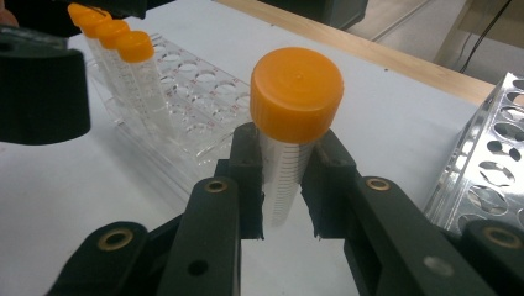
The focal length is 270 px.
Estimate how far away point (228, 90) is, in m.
0.214
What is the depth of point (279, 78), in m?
0.063
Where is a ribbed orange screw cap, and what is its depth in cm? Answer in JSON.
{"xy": [297, 83], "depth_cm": 6.2}
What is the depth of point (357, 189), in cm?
7.3
